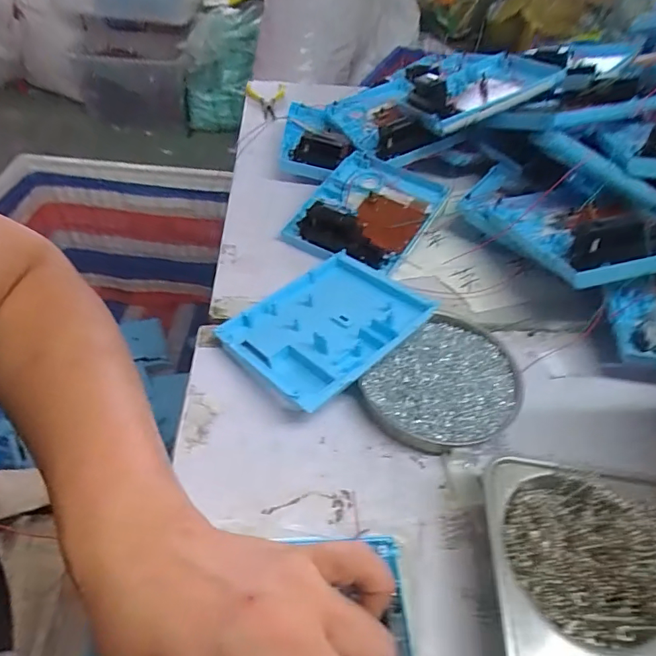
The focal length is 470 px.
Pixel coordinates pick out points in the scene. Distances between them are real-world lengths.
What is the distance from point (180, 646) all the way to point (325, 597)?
5.8 centimetres

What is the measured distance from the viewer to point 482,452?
362 millimetres

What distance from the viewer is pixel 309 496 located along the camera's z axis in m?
0.335

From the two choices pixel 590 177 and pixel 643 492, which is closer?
pixel 643 492

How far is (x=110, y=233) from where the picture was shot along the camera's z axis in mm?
1181

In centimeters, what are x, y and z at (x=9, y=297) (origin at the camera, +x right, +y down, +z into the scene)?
(-18.3, -1.7, 27.0)

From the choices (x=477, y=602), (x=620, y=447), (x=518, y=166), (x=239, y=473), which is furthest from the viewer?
(x=518, y=166)

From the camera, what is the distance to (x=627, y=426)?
0.400 m

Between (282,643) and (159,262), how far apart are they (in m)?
1.195

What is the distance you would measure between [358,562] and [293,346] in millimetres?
224

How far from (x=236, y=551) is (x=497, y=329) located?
0.339 metres

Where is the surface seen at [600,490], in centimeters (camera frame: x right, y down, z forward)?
(18.1, 10.8, 31.1)

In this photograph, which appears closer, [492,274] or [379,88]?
[492,274]

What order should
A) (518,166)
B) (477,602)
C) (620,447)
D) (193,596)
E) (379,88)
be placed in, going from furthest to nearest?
(379,88), (518,166), (620,447), (477,602), (193,596)

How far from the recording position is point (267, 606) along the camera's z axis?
0.592ft

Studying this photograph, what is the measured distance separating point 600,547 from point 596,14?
2.056 meters

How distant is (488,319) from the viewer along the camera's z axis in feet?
1.518

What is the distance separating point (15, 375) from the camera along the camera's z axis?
0.257m

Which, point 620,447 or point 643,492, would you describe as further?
point 620,447

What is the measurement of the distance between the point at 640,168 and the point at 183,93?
184.5cm

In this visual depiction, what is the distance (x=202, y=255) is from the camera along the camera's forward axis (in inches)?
48.21

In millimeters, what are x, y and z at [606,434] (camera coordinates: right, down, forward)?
(235, 90, 396)

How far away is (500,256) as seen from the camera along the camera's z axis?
516 millimetres
